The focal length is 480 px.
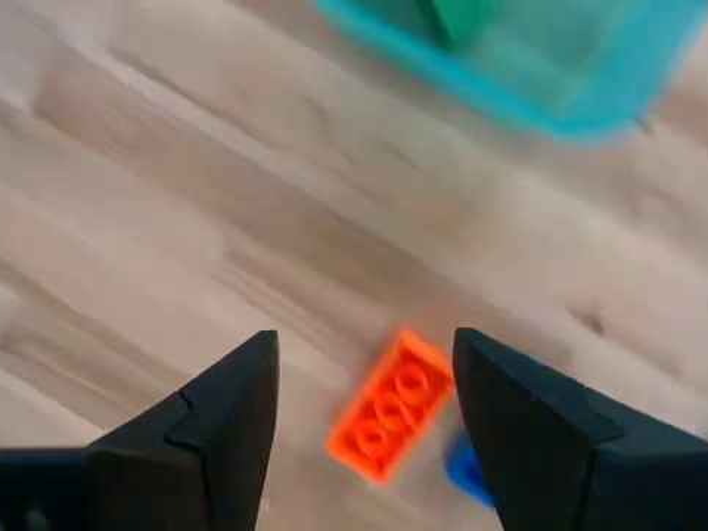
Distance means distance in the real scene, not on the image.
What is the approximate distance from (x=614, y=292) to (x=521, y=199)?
0.201ft

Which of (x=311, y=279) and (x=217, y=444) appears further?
(x=311, y=279)

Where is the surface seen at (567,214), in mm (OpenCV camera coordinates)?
(96, -23, 222)

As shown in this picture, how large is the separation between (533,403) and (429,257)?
0.517 ft

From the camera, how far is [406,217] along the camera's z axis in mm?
225

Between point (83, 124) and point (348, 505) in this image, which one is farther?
point (348, 505)

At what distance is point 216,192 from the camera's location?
0.227 m

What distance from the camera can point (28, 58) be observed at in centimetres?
22.1

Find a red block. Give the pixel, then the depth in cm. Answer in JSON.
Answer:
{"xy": [391, 406], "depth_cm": 21.7}

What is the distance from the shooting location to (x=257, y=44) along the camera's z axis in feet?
0.708

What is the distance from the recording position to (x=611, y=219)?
22.1 cm

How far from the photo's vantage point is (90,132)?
22.5cm

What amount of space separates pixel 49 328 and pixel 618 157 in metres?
0.291

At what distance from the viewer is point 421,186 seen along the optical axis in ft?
0.731

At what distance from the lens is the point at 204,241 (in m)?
0.231

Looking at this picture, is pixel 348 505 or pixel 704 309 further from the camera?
pixel 348 505

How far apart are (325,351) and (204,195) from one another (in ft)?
0.317

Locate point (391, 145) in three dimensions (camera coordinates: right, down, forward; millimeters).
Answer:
(17, -55, 220)

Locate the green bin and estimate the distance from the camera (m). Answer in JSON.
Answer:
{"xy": [539, 53], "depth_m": 0.211}
